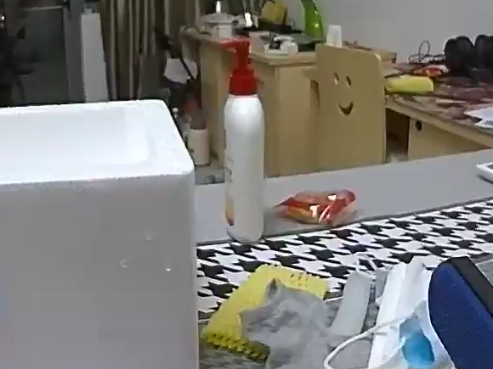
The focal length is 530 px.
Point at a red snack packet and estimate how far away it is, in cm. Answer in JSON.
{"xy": [318, 204], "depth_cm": 55.2}
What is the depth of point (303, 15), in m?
3.049
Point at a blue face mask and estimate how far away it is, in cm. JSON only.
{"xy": [407, 316], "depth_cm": 30.1}
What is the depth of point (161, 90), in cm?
357.0
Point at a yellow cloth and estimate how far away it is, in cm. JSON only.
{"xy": [231, 315], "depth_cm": 36.6}
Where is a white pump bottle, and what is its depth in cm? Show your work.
Location: (243, 151)
Endpoints: (243, 37), (243, 241)
Size in the image = 241 - 37 = 204 px
True size ≈ 20.0 cm
Distance = focal length × true size / size in the image = 530 × 20.0 / 204 = 52.0 cm
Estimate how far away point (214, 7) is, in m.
3.923
